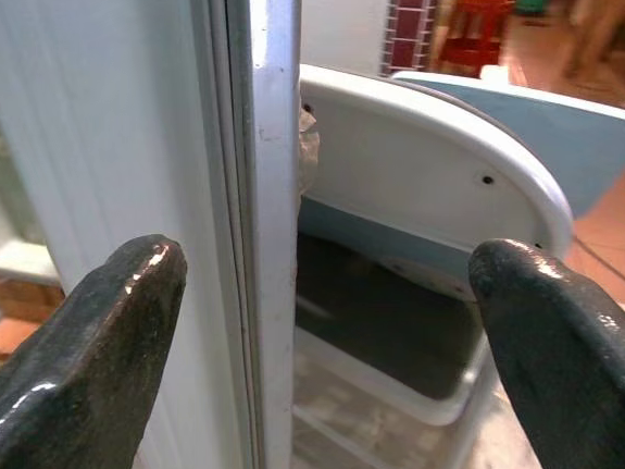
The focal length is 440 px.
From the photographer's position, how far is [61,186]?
0.197 metres

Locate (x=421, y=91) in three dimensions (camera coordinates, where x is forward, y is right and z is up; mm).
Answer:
(310, 76, 101)

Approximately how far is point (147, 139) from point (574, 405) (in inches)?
7.32

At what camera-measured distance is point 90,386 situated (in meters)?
0.059

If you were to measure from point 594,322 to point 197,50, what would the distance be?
0.170 meters

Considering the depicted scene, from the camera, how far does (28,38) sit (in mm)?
160

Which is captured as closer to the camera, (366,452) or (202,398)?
(202,398)

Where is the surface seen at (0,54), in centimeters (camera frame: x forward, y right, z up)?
(16.1, -11.9, 6.8)

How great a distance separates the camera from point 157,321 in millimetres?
81

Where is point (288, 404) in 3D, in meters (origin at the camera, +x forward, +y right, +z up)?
(0.307, -0.018, -0.120)

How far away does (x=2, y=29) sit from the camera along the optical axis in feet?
0.512

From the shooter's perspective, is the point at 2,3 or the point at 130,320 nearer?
the point at 130,320

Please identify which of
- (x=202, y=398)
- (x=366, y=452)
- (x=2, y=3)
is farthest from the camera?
(x=366, y=452)

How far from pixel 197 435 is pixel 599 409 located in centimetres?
34.7

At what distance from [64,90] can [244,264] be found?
0.395 ft

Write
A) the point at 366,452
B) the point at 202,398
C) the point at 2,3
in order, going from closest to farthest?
1. the point at 2,3
2. the point at 202,398
3. the point at 366,452

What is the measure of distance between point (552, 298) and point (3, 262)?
1.067 metres

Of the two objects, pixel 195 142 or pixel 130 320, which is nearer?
pixel 130 320

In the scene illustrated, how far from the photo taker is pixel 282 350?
0.272 metres

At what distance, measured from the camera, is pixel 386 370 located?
55.5cm

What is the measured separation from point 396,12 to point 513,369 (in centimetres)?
92.5

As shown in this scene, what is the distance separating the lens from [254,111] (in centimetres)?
17.9

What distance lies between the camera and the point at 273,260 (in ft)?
0.742
